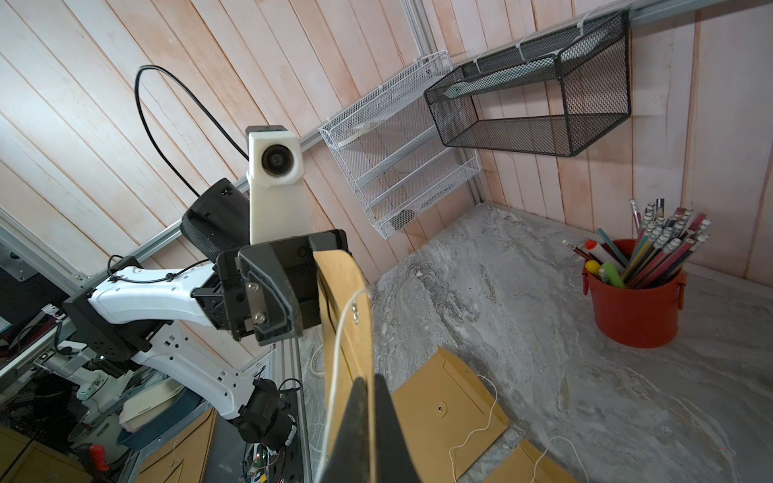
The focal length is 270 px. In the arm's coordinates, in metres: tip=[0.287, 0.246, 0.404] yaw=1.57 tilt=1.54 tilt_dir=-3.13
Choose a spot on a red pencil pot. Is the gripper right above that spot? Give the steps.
Red pencil pot: pixel (633, 309)
Spot straight below the gripper: (372, 392)
Error right in the image ≈ 0.233 m
Error up in the image ≈ 0.217 m
Image right, in the arm's axes = (cos(yaw), sin(yaw)) = (cos(1.57), sin(1.57)) = (0.001, 1.000)
Image up, in the arm's axes = (-sin(yaw), cos(yaw)) = (-1.000, 0.001)
Move = error right * image right + error up * image up = 0.233 * (0.001, 1.000) + 0.217 * (-1.000, 0.001) = (-0.217, 0.233) m
New position = tip + move = (0.287, 0.246) + (-0.217, 0.233) = (0.070, 0.479) m
Length of the move = sqrt((-0.217)^2 + 0.233^2) = 0.318 m
Lined up (within 0.02 m)? 0.318 >= 0.02, so no
